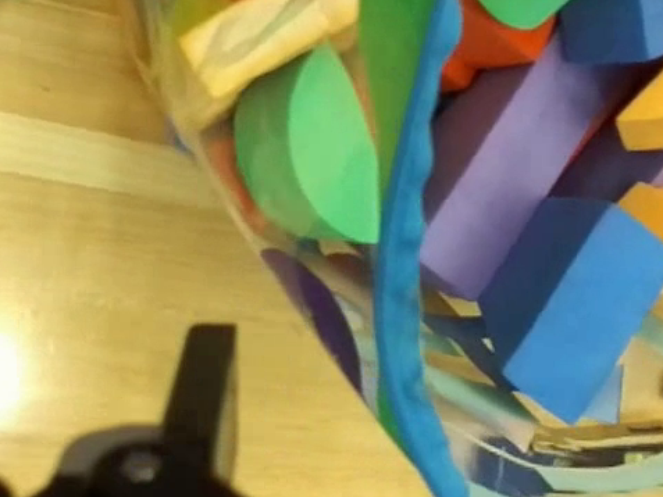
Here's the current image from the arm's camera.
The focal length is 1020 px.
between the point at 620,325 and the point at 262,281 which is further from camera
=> point at 262,281
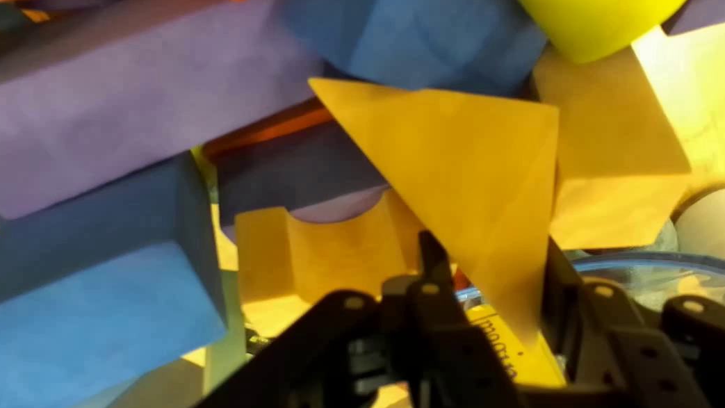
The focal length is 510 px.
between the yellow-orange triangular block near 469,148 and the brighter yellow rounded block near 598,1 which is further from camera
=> yellow-orange triangular block
